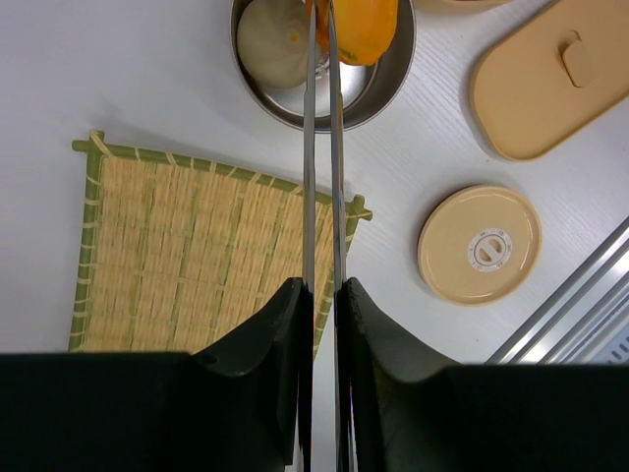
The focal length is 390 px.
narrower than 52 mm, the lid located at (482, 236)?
no

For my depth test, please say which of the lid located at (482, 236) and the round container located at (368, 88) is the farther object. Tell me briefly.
The lid is further.

